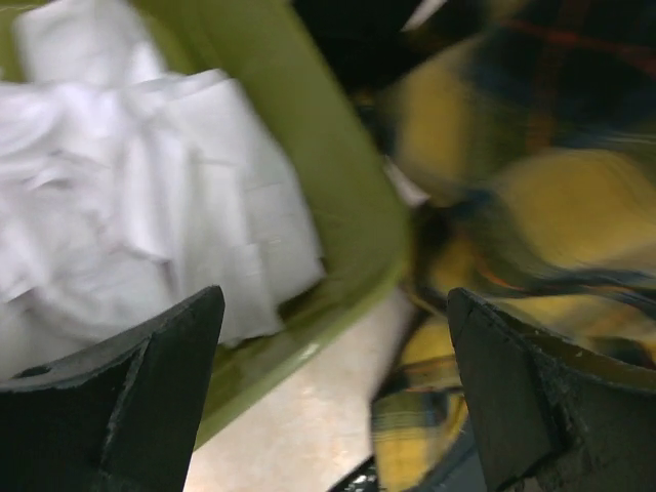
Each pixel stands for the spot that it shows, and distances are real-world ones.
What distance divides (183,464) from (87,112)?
26.3cm

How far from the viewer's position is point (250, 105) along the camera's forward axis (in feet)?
1.17

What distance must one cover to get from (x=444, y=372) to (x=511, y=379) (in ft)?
1.07

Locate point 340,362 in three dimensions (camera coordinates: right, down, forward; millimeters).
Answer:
(8, 119, 412)

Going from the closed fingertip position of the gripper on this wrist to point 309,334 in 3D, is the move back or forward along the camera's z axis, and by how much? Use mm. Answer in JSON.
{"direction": "forward", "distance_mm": 98}

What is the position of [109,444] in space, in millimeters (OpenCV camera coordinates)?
(-43, 38, 76)

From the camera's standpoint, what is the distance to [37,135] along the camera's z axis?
0.24 metres

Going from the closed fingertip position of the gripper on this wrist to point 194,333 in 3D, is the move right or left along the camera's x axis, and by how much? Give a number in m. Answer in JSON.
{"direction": "left", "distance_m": 0.043}

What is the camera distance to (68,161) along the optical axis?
0.899ft

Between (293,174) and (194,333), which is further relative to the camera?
(293,174)

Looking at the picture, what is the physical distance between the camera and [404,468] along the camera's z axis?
39.8 centimetres

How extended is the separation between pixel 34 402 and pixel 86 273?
0.707ft

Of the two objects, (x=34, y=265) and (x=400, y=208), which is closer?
(x=34, y=265)

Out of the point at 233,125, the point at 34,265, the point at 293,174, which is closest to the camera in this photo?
the point at 34,265

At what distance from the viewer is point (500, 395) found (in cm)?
10.0

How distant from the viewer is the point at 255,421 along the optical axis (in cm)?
35.9

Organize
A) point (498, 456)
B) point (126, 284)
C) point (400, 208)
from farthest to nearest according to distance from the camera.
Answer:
point (400, 208) > point (126, 284) > point (498, 456)

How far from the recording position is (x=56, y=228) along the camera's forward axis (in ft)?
0.79

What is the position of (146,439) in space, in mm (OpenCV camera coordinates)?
(-43, 44, 90)

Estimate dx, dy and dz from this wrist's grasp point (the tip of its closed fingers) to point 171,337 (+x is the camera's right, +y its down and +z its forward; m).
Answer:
(-0.043, 0.005, -0.045)

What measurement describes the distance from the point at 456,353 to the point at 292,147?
0.832ft

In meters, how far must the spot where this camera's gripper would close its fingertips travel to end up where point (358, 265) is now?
0.17

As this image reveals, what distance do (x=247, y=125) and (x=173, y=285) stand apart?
137 millimetres

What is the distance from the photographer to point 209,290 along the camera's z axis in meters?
0.14

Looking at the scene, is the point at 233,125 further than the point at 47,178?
Yes

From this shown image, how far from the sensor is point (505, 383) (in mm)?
97

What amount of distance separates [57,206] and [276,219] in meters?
0.16
